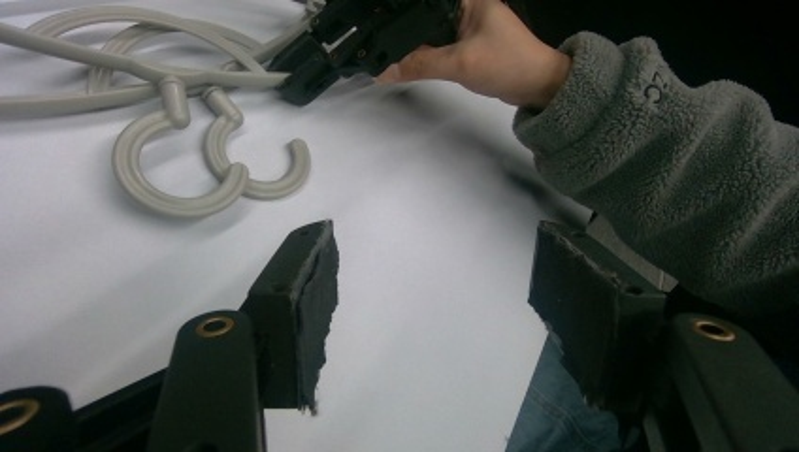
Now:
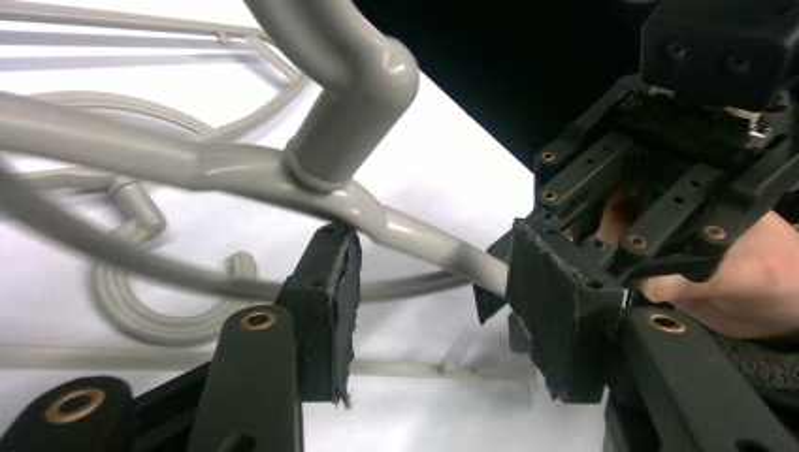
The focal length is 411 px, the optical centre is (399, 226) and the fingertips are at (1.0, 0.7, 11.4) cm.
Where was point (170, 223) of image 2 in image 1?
[246, 117]
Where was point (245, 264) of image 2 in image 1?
[303, 147]
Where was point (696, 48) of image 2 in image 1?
out of view
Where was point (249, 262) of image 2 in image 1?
[305, 145]
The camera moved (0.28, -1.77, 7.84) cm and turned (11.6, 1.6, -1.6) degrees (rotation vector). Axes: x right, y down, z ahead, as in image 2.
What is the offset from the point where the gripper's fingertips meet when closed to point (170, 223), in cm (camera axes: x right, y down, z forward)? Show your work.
In image 1: (246, 117)
Lens distortion: small
With the camera's turn undone = (246, 117) rotated by (-11.6, -1.6, 1.6) degrees = (240, 198)
Shift in x = 240 - 170 = 70 px
Pixels from centre = 240 - 399 = -159 px
Depth = (focal length * move right - pixels from centre * move ahead) / shift = (411 * 0.28 - (-159) * 7.84) / 70 = (115.08 - (-1246.56)) / 70 = 1361.64 / 70 = 19.5 cm
Right of the camera = (x - centre x) * depth / focal length = (170 - 399) * 19.5 / 411 = -10.9 cm
Down from the camera = (y - centre y) * depth / focal length = (223 - 226) * 19.5 / 411 = -0.1 cm
Offset = (right, down, depth) - fingertips = (-10.9, -0.1, 19.5) - (1.0, 0.7, 11.4) = (-11.9, -0.8, 8.1) cm
Between the fingers? no
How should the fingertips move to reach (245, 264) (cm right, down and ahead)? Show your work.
In image 1: (303, 147)
Lens distortion: small
With the camera's turn undone = (303, 147) rotated by (-11.6, -1.6, 1.6) degrees = (294, 228)
Shift in x = 294 - 245 = 49 px
Pixels from centre = 294 - 399 = -105 px
Depth = (focal length * move right - pixels from centre * move ahead) / shift = (411 * 0.28 - (-105) * 7.84) / 49 = (115.08 - (-823.2)) / 49 = 938.28 / 49 = 19.1 cm
Right of the camera = (x - centre x) * depth / focal length = (245 - 399) * 19.1 / 411 = -7.2 cm
Down from the camera = (y - centre y) * depth / focal length = (264 - 226) * 19.1 / 411 = 1.8 cm
Offset = (right, down, depth) - fingertips = (-7.2, 1.8, 19.1) - (1.0, 0.7, 11.4) = (-8.2, 1.1, 7.7) cm
Between the fingers? no
